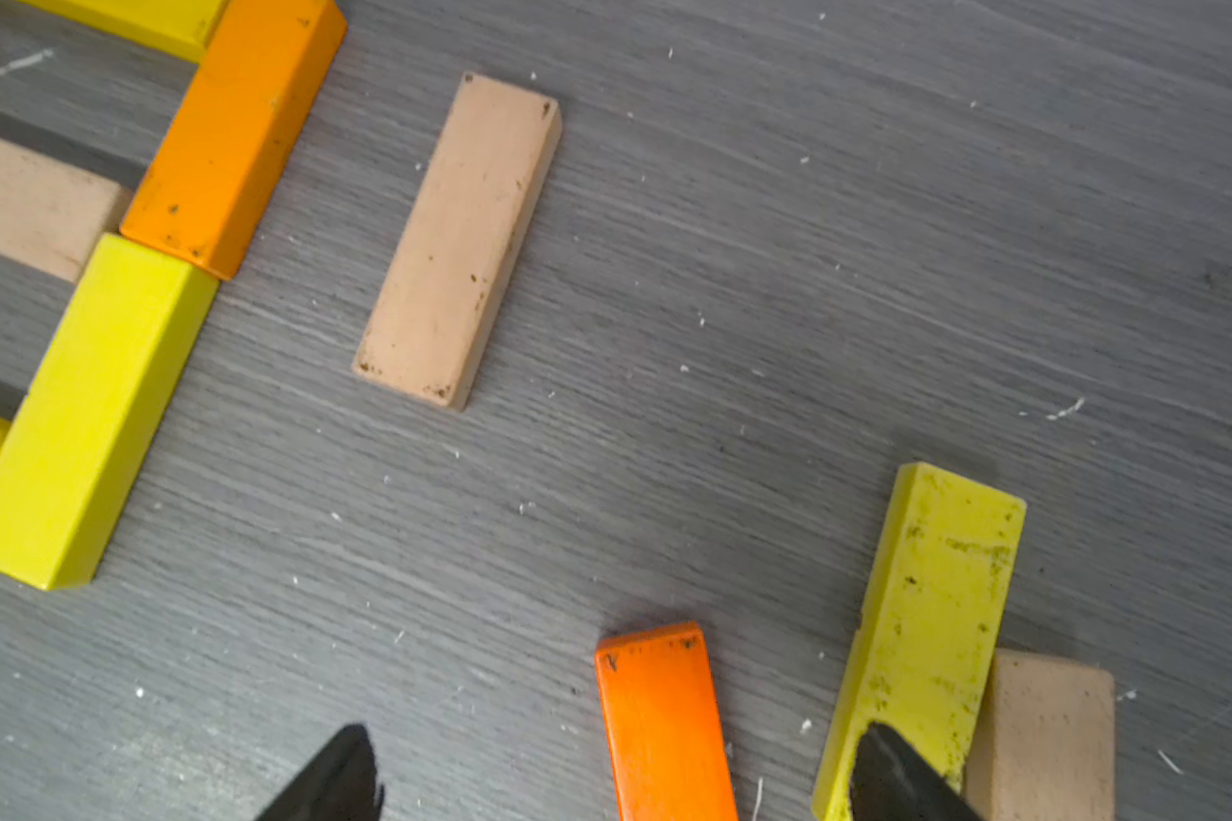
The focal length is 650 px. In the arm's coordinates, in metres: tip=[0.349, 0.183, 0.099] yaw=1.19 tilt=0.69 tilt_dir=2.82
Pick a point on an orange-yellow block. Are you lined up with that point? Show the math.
Orange-yellow block: pixel (199, 203)
Spot straight below the gripper: (647, 664)
Error right in the image ≈ -0.130 m
Error up in the image ≈ 0.118 m
Image right, in the arm's axes = (cos(yaw), sin(yaw)) = (cos(1.19), sin(1.19)) = (0.372, 0.928)
Image up, in the arm's axes = (-sin(yaw), cos(yaw)) = (-0.928, 0.372)
Move = error right × image right + error up × image up = -0.130 × (0.372, 0.928) + 0.118 × (-0.928, 0.372) = (-0.158, -0.077) m
Goal = tip + move = (0.349, 0.183) + (-0.158, -0.077) = (0.191, 0.106) m
Length of the move = √((-0.158)² + (-0.077)²) = 0.176 m
Lined up (within 0.02 m)? 0.176 ≥ 0.02, so no
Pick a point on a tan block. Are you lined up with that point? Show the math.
Tan block: pixel (457, 251)
Spot straight below the gripper: (647, 664)
Error right in the image ≈ -0.053 m
Error up in the image ≈ 0.104 m
Image right, in the arm's axes = (cos(yaw), sin(yaw)) = (cos(1.19), sin(1.19)) = (0.372, 0.928)
Image up, in the arm's axes = (-sin(yaw), cos(yaw)) = (-0.928, 0.372)
Move = error right × image right + error up × image up = -0.053 × (0.372, 0.928) + 0.104 × (-0.928, 0.372) = (-0.116, -0.010) m
Goal = tip + move = (0.349, 0.183) + (-0.116, -0.010) = (0.233, 0.173) m
Length of the move = √((-0.116)² + (-0.010)²) = 0.116 m
Lined up (within 0.02 m)? 0.116 ≥ 0.02, so no
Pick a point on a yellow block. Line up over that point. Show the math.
Yellow block: pixel (51, 502)
Spot straight below the gripper: (647, 664)
Error right in the image ≈ -0.162 m
Error up in the image ≈ 0.038 m
Image right, in the arm's axes = (cos(yaw), sin(yaw)) = (cos(1.19), sin(1.19)) = (0.372, 0.928)
Image up, in the arm's axes = (-sin(yaw), cos(yaw)) = (-0.928, 0.372)
Move = error right × image right + error up × image up = -0.162 × (0.372, 0.928) + 0.038 × (-0.928, 0.372) = (-0.096, -0.136) m
Goal = tip + move = (0.349, 0.183) + (-0.096, -0.136) = (0.253, 0.047) m
Length of the move = √((-0.096)² + (-0.136)²) = 0.166 m
Lined up to begin with (within 0.02 m)? 0.166 ≥ 0.02, so no
